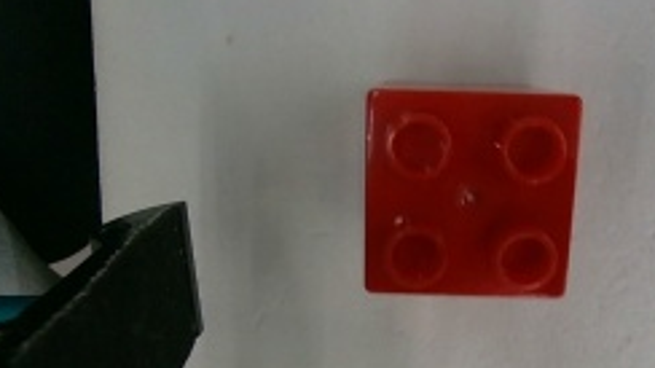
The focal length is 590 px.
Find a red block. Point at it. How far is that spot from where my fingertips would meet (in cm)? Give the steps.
Where the fingertips would meet: pixel (447, 235), depth: about 11.2 cm
Red block: pixel (471, 192), depth: about 8.9 cm
Forward = object depth - fingertip depth = 8.9 - 11.2 = -2.3 cm
Right of the fingertips: about 0.2 cm
Down from the fingertips: about -0.8 cm
Total distance = sqrt(forward^2 + right^2 + down^2) = sqrt((-2.3)^2 + 0.2^2 + (-0.8)^2) = 2.4 cm
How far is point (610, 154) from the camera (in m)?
0.128
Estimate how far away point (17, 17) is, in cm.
22.5
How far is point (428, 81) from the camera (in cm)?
12.3
